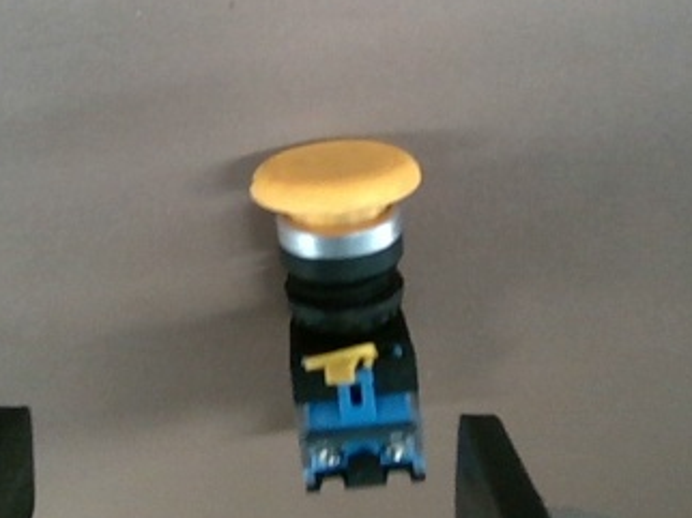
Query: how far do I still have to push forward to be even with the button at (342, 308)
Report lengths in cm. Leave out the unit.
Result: 2.8
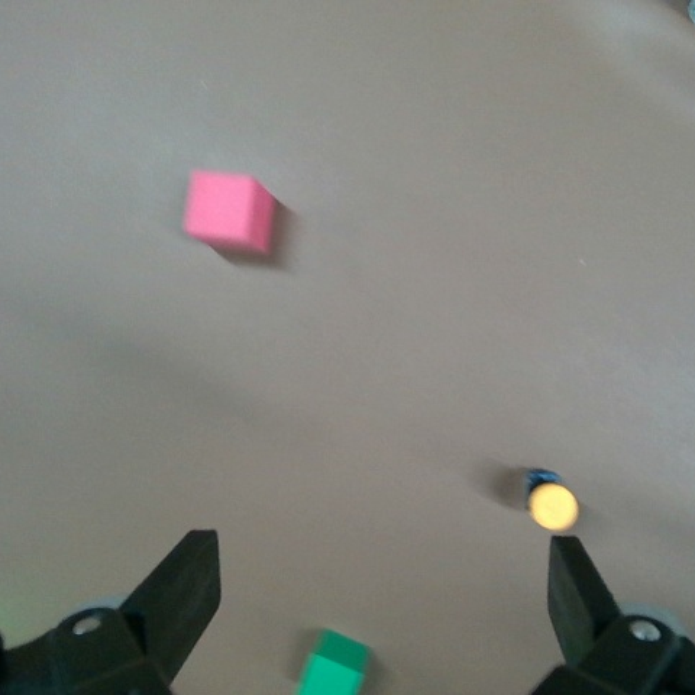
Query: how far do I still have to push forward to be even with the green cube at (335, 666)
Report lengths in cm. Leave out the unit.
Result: 32.4
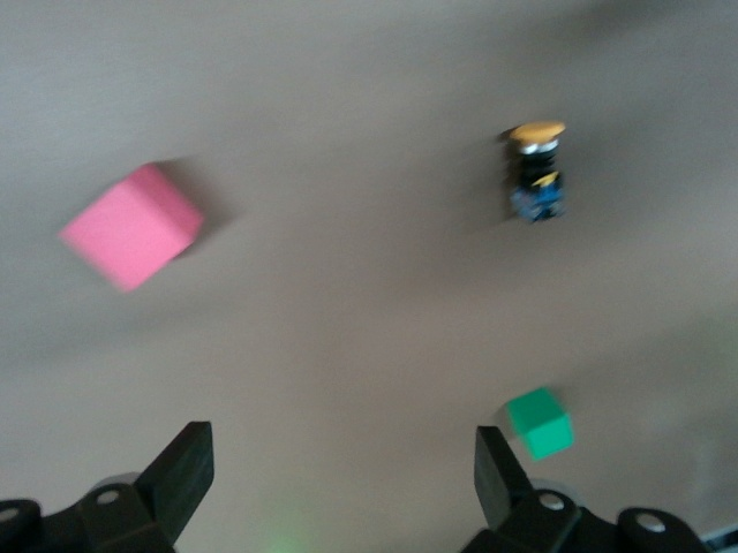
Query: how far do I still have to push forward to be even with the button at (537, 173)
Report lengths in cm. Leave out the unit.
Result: 22.5
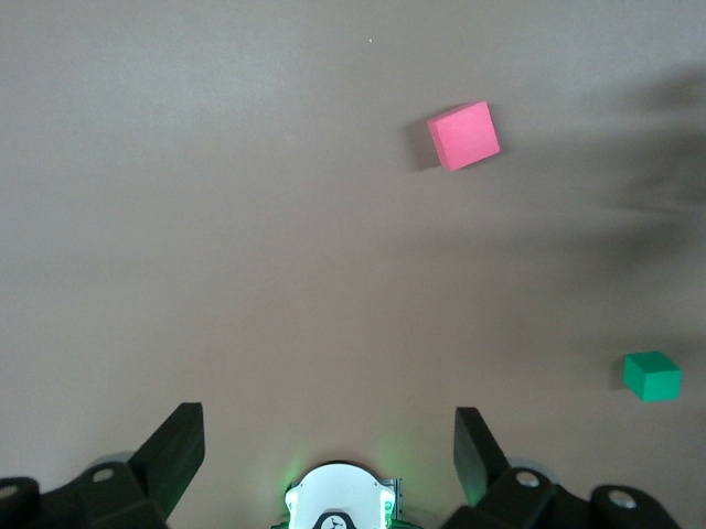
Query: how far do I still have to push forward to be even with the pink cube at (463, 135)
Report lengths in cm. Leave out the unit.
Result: 33.0
